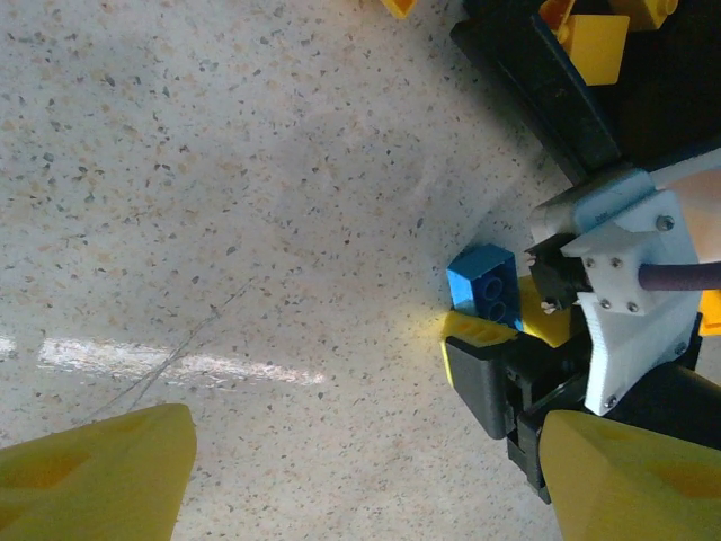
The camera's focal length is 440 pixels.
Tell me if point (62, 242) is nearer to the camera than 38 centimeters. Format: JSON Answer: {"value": true}
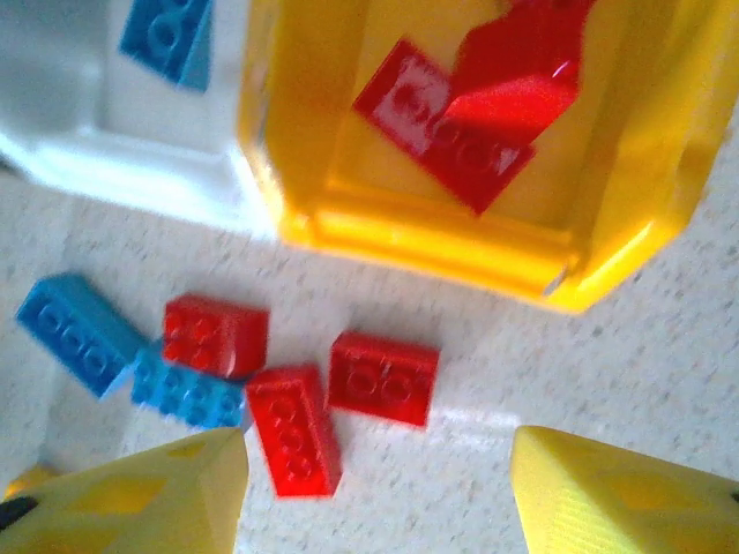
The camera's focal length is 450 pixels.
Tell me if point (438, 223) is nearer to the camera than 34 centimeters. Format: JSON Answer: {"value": true}
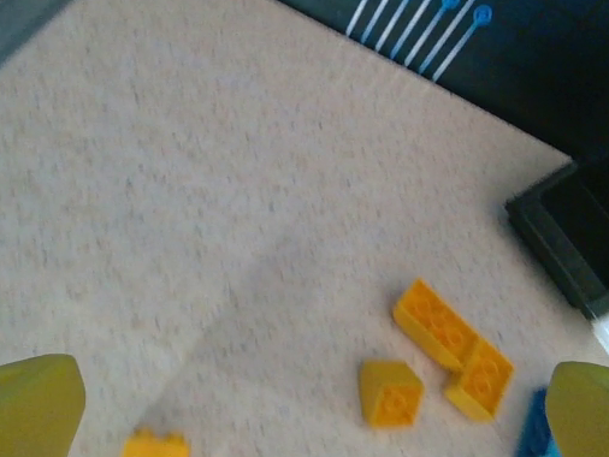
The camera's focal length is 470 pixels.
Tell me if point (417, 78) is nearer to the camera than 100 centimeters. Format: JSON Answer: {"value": true}
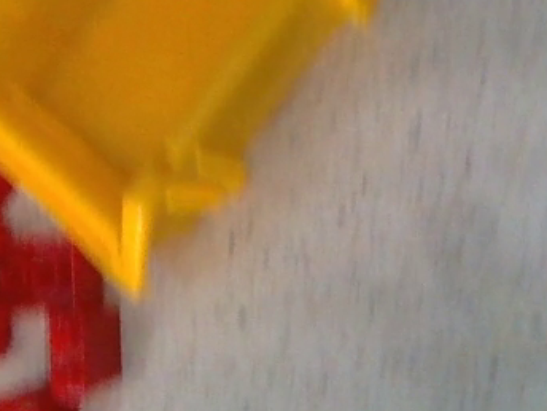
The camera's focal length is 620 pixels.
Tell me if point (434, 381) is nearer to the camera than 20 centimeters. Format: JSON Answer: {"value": false}
